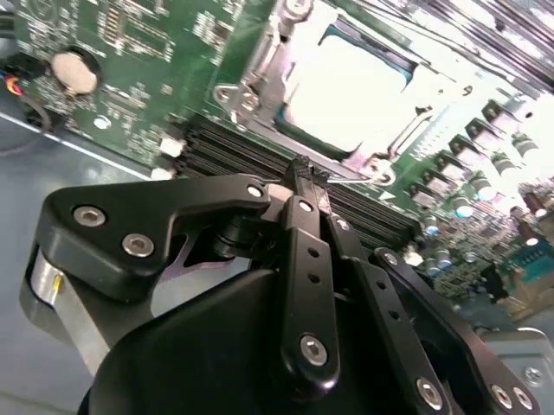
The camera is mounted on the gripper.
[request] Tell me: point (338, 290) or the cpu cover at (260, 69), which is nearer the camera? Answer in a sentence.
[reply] Of point (338, 290) and the cpu cover at (260, 69), the one in front from the camera's view is point (338, 290).
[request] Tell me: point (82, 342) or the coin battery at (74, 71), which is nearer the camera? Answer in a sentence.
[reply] Of point (82, 342) and the coin battery at (74, 71), the one in front from the camera's view is point (82, 342).
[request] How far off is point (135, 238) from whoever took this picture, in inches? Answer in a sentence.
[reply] From the viewpoint of this photo, point (135, 238) is 2.8 in away.
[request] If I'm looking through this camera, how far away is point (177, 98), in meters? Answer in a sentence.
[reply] Measured from the camera, point (177, 98) is 0.167 m away.
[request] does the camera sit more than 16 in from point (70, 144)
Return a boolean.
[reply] False
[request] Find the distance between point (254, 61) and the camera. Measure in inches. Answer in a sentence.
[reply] The camera is separated from point (254, 61) by 5.8 in.
